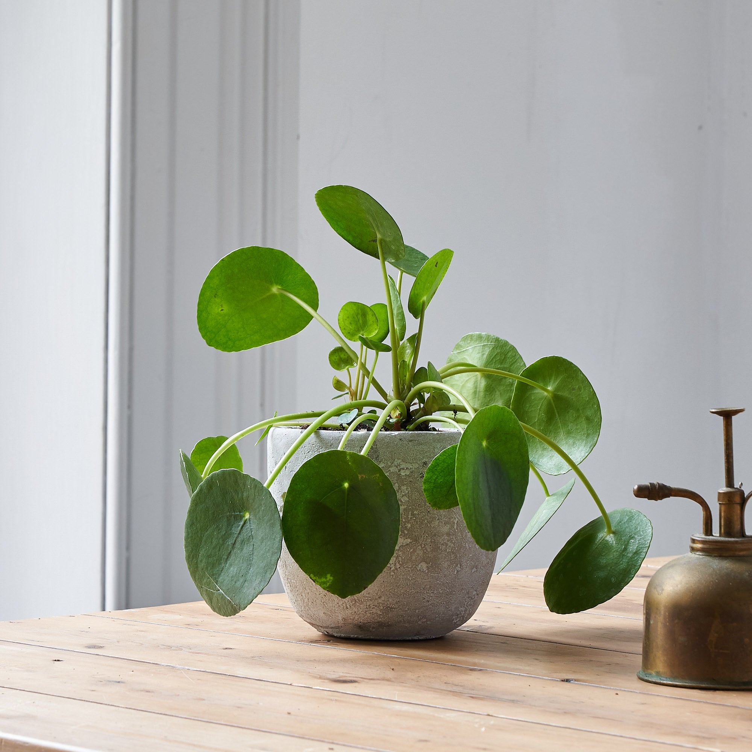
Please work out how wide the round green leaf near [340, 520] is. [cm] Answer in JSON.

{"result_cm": 7.0}

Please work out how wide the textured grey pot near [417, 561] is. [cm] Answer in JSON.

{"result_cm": 14.8}

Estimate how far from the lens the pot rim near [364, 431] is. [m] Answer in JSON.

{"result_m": 0.956}

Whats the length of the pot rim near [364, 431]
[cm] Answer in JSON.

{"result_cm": 12.5}

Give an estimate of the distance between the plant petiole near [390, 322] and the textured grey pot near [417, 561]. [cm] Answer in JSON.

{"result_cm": 16.0}

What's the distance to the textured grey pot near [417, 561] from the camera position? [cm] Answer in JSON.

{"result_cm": 94.5}

